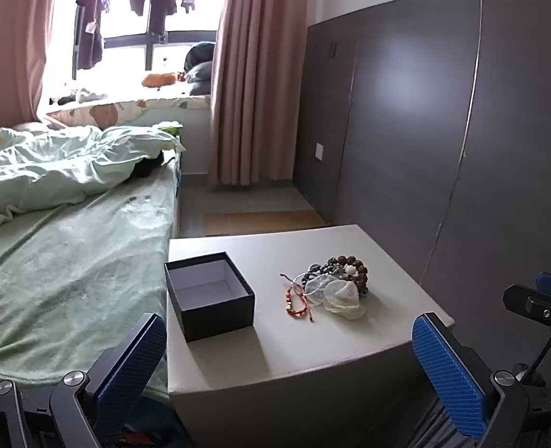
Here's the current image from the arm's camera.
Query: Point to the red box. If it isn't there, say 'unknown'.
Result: unknown
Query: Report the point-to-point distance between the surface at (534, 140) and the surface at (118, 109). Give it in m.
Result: The 3D distance between the surface at (534, 140) and the surface at (118, 109) comes to 2.091 m.
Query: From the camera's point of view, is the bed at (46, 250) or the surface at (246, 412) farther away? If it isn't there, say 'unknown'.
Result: Of the surface at (246, 412) and the bed at (46, 250), the more distant from the viewpoint is the bed at (46, 250).
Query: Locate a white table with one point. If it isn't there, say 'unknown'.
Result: (333, 350)
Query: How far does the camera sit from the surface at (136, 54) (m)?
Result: Along the camera's viewing axis, the surface at (136, 54) is 2.233 m out.
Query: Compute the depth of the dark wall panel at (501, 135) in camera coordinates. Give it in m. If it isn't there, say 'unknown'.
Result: The depth of the dark wall panel at (501, 135) is 0.574 m.
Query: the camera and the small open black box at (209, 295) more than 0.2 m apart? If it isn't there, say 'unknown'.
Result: yes
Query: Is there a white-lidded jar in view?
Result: no
